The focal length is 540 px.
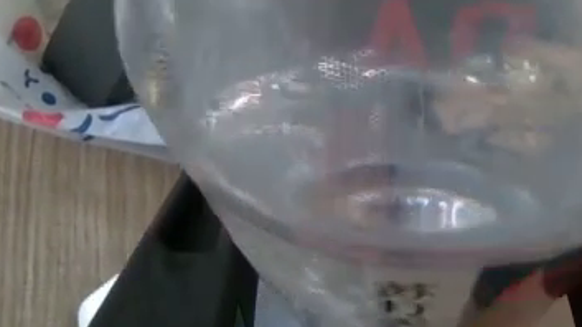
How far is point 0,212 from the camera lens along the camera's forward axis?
0.201 metres

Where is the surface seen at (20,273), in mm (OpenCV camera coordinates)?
(-90, 36, 194)

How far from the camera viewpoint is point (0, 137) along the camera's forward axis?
0.698ft

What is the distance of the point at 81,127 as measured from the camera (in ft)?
0.668

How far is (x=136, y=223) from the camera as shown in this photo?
0.226m

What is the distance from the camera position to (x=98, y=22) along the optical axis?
20.3 centimetres

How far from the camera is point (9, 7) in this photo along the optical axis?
0.719 feet

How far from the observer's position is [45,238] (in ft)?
0.668

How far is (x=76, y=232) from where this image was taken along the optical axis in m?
0.211

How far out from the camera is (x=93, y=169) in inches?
8.93
